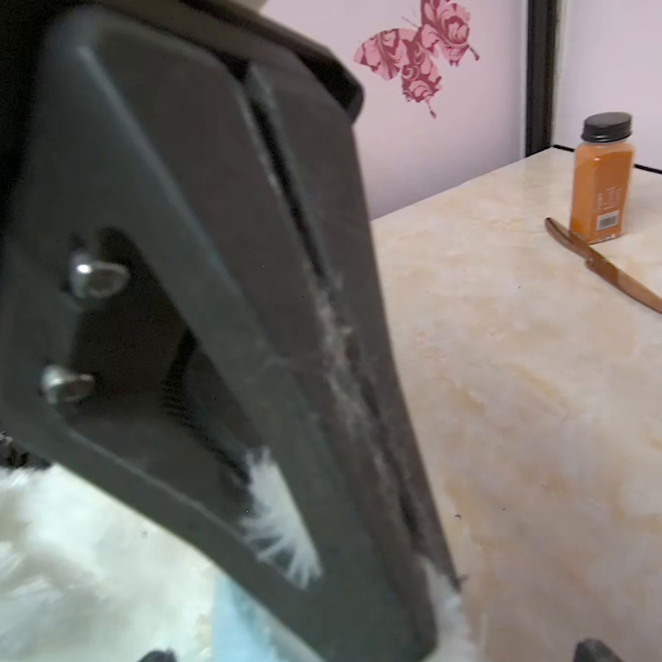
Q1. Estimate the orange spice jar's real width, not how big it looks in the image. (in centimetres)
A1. 5.0 cm

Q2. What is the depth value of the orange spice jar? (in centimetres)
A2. 45.8 cm

